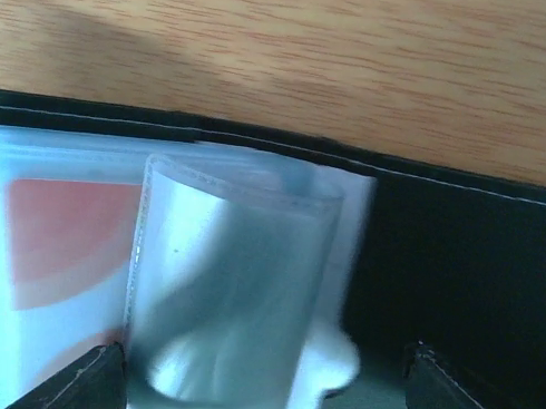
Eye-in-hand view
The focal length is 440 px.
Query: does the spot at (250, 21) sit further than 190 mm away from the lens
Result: No
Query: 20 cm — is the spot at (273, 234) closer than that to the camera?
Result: Yes
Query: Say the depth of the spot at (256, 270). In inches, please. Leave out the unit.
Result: 3.5
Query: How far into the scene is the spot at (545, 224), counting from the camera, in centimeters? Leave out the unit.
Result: 8.8
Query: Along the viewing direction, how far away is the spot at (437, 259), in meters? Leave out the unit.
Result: 0.096
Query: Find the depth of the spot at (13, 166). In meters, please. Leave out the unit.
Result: 0.083
